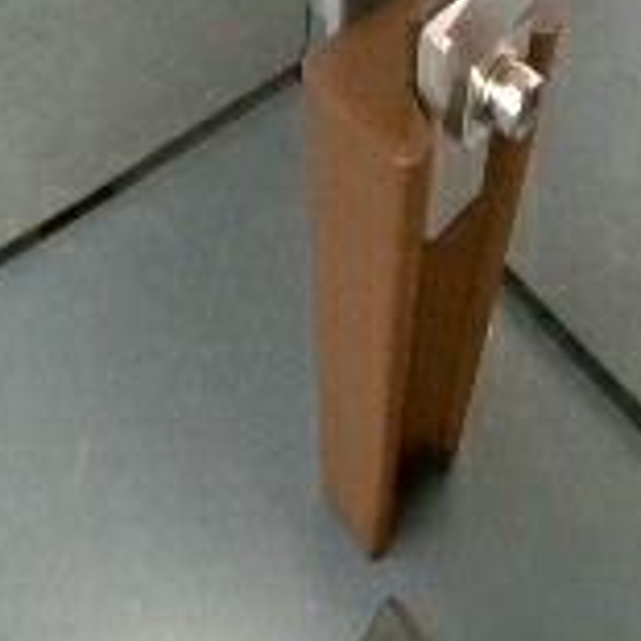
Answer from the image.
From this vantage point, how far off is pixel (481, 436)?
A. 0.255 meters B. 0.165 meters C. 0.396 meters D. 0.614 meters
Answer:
A. 0.255 meters
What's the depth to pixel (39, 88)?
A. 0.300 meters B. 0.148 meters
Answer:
A. 0.300 meters
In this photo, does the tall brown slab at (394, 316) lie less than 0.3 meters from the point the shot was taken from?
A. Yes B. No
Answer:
A. Yes
